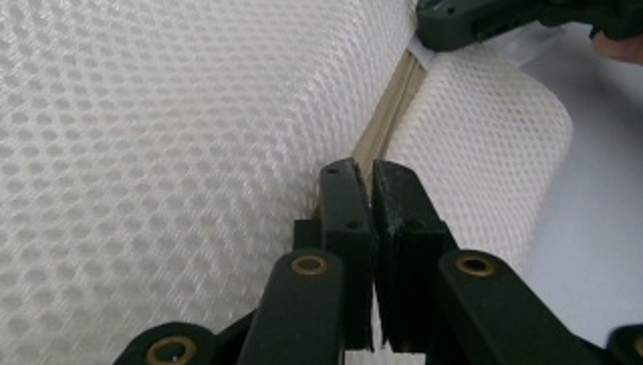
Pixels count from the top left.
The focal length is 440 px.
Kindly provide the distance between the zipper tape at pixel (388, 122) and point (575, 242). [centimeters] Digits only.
10.7
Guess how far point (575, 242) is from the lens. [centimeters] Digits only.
19.4
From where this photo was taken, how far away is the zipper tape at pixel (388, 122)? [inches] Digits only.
6.3
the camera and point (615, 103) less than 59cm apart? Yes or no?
Yes.
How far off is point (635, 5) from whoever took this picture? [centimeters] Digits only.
14.2
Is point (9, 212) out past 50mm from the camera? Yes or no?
Yes.
